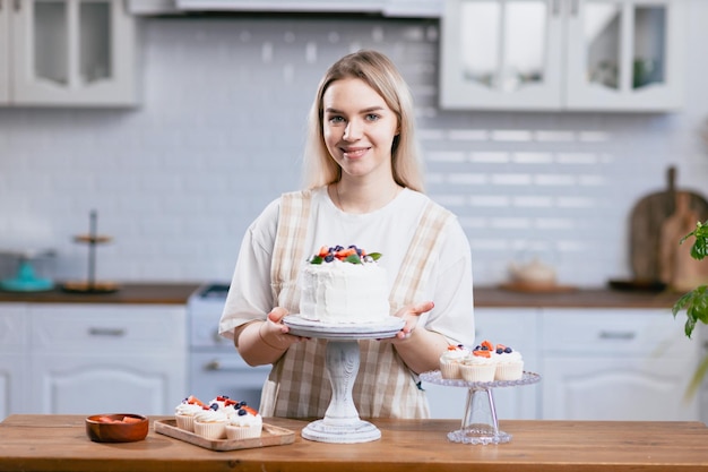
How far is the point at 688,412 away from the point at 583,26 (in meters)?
1.68

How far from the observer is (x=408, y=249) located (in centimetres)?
255

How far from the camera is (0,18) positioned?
4520mm

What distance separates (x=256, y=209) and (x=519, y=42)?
1.41 meters

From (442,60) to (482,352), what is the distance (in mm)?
2562

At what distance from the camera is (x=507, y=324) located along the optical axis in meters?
4.32

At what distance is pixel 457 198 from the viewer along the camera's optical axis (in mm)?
4949

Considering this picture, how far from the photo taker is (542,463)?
2037 mm

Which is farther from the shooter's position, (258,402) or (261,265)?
(258,402)

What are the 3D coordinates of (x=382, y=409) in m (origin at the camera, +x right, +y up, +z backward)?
(0.07, -0.41, -2.51)

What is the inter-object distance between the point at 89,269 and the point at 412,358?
8.65ft

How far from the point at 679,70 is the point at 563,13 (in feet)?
1.84

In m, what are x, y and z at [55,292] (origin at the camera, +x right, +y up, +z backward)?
(-1.25, -0.24, -4.46)

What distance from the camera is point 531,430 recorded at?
2.33 metres

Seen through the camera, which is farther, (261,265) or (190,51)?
(190,51)

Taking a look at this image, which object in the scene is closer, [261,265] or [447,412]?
[261,265]

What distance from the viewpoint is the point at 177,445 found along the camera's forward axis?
2.14 meters

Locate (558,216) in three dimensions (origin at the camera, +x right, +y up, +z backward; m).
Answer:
(0.95, 0.09, -4.96)

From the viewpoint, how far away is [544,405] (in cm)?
437

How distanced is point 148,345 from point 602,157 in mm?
2240

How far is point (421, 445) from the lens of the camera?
2.16 meters
